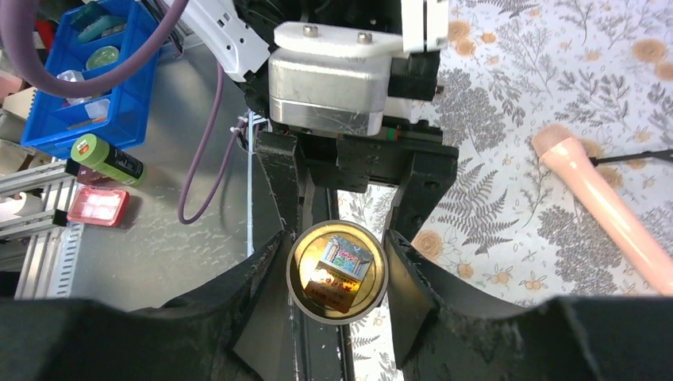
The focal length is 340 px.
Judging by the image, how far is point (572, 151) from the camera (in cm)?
40.4

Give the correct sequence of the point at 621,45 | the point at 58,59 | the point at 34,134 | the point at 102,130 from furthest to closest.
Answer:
the point at 58,59 → the point at 34,134 → the point at 102,130 → the point at 621,45

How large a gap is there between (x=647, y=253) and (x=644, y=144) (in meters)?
0.151

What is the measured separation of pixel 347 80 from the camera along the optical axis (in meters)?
0.113

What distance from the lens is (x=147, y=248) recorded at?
1.864 ft

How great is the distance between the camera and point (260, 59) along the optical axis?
431 mm

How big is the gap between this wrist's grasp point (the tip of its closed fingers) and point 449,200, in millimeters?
351

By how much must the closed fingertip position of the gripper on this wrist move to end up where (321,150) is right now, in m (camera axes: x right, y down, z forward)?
(-0.010, -0.046, 0.066)

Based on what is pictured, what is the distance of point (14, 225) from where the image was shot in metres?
0.645

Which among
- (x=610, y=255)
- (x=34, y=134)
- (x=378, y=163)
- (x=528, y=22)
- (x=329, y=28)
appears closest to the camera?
(x=329, y=28)

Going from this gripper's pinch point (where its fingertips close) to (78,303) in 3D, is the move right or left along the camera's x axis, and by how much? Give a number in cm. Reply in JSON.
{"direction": "left", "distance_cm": 2.7}

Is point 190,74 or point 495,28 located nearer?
point 495,28

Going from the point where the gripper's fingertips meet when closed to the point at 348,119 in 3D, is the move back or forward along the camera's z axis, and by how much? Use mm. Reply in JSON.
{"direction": "back", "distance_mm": 28}

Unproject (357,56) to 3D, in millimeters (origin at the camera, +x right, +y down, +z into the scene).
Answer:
(6, -46, 114)

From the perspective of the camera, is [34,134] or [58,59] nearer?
[34,134]

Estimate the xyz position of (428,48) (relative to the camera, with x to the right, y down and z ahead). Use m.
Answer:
(0.029, -0.048, 0.112)

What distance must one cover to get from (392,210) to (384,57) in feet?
0.343

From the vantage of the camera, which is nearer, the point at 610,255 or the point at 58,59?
the point at 610,255

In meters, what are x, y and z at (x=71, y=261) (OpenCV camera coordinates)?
(-0.476, 0.119, 0.601)

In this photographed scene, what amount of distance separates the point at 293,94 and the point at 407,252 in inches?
2.63

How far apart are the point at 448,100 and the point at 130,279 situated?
1.906 ft

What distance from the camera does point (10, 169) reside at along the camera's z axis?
70.6cm

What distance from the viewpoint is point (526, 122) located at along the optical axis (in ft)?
1.567

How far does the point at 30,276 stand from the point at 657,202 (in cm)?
96.9

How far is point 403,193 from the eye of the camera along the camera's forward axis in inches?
7.16

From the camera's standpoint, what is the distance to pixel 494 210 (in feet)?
1.463

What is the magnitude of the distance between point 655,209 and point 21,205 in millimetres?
1008
